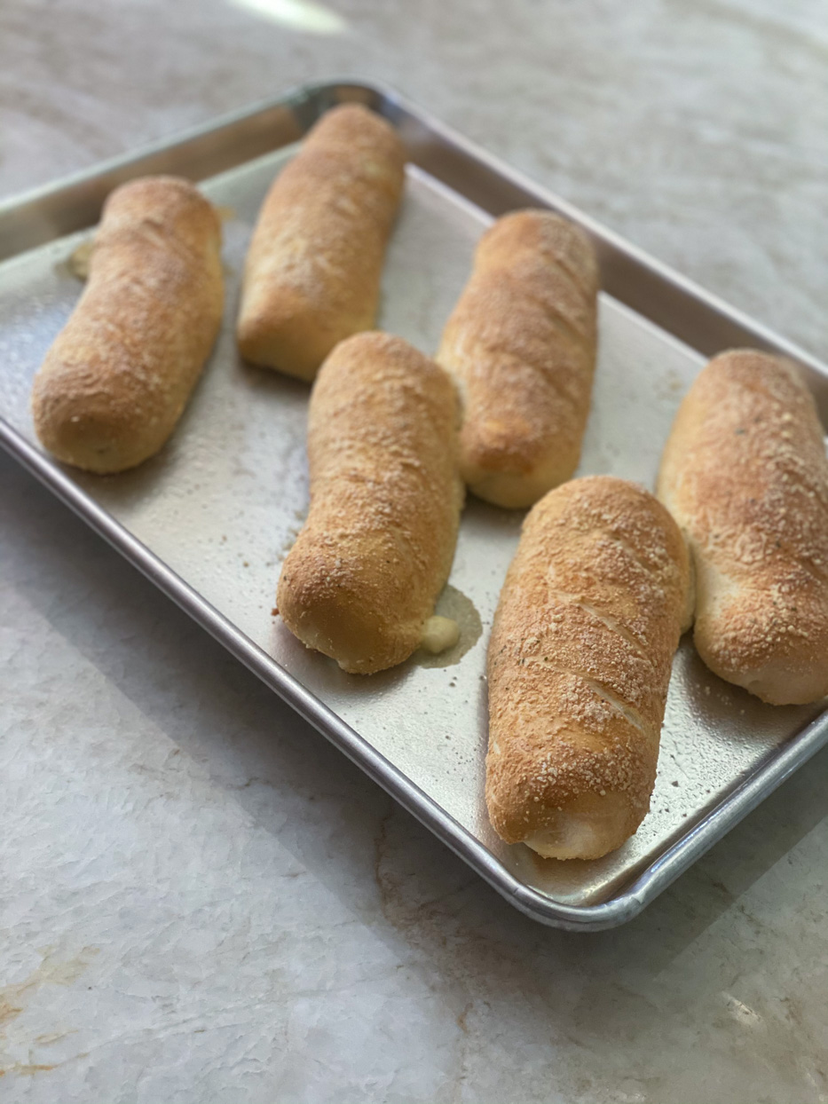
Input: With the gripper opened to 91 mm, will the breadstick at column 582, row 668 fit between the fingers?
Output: Yes.
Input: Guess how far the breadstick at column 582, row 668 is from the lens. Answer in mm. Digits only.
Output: 518
